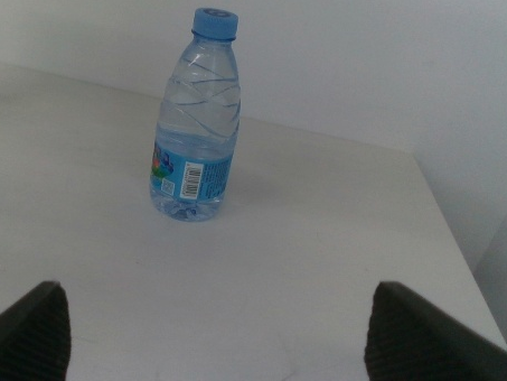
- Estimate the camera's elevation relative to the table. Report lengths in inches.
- roughly 9.2 inches
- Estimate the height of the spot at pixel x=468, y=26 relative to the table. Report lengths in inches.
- roughly 6.3 inches
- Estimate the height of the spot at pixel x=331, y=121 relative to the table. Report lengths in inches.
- roughly 0.8 inches
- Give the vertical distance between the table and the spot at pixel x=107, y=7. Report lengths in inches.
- roughly 4.0 inches
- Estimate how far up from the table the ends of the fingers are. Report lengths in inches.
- roughly 5.9 inches
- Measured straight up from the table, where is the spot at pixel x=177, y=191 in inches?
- roughly 1.1 inches
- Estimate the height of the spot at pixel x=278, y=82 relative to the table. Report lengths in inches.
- roughly 2.2 inches
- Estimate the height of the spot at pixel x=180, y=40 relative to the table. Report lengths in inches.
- roughly 3.2 inches
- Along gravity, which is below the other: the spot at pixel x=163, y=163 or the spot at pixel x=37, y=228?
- the spot at pixel x=37, y=228
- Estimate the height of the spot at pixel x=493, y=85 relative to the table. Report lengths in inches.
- roughly 4.1 inches
